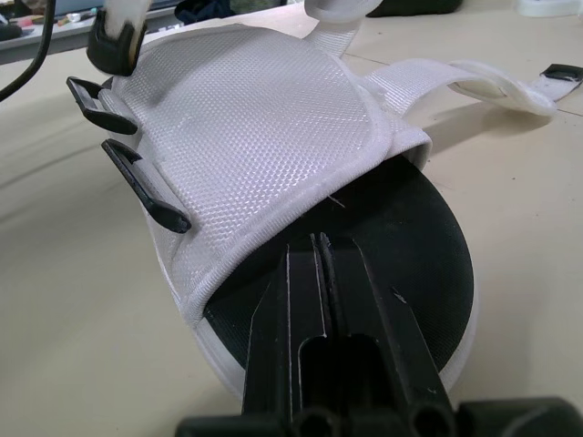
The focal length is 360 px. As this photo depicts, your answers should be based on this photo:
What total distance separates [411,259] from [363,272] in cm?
4.1

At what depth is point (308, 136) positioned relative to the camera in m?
0.110

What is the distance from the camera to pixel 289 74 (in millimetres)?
130

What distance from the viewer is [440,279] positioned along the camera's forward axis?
103 millimetres

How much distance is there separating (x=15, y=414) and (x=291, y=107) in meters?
0.119

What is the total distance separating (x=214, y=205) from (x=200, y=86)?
0.170 ft

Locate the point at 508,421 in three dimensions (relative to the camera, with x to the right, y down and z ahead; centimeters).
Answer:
(2.5, 2.3, 4.1)

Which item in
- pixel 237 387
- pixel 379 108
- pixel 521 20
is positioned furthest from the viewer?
pixel 521 20

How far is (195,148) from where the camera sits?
0.363ft

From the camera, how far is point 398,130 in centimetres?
12.0

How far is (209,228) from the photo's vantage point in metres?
0.096

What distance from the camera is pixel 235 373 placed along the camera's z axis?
91 millimetres

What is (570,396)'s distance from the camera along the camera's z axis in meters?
0.084

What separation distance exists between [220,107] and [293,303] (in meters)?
0.078

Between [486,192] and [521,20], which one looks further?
[521,20]

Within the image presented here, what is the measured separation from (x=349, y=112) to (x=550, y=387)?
95 mm

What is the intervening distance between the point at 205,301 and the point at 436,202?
82 mm

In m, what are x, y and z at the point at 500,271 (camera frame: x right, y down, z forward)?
(0.067, 0.017, 0.112)

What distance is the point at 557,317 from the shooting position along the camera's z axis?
99mm

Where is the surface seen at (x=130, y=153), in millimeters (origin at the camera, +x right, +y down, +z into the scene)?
(-49, -20, 109)

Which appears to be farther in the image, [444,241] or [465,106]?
[465,106]

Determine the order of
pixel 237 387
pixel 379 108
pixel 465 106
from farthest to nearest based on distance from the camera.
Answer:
pixel 465 106 > pixel 379 108 > pixel 237 387

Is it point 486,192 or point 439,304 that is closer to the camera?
point 439,304
